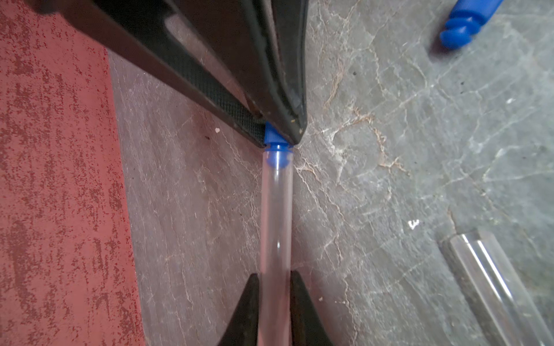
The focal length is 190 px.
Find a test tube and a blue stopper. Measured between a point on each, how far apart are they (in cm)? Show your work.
Test tube: pixel (274, 309), depth: about 8.9 cm
Blue stopper: pixel (278, 144), depth: about 9.6 cm
Difference in the image plane: about 7.1 cm
Depth difference = 9.6 - 8.9 = 0.7 cm
Total distance = sqrt(difference in the image plane^2 + depth difference^2) = sqrt(7.1^2 + 0.7^2) = 7.1 cm
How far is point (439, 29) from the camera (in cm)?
10.2
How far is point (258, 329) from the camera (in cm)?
8.6
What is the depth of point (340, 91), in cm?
13.3
